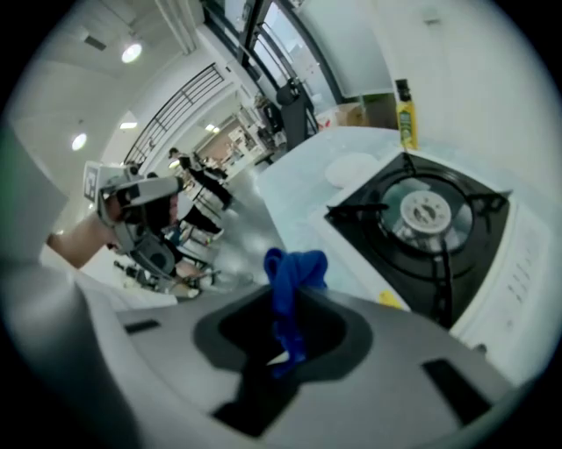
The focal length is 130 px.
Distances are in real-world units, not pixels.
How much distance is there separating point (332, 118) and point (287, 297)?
546 mm

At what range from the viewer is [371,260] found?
135 mm

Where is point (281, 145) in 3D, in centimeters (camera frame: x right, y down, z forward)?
(-9.1, -205.3, 338.1)

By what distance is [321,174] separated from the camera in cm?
43.4

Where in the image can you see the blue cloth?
[293, 272]

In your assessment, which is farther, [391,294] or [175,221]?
[175,221]

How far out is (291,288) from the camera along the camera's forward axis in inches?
4.04

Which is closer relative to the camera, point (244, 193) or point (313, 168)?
point (313, 168)

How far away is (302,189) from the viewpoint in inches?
17.19

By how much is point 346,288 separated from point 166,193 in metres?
0.313

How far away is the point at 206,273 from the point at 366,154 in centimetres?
197.1

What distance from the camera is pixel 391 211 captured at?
0.150 m

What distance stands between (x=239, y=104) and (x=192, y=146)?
7.514 ft

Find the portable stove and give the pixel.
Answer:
(430, 219)

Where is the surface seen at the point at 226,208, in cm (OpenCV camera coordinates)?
(-140.5, -25.9, 300.6)

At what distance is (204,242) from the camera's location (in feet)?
7.799

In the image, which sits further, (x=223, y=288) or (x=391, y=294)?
(x=223, y=288)

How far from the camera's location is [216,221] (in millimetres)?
2804

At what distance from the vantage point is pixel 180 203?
1764 mm
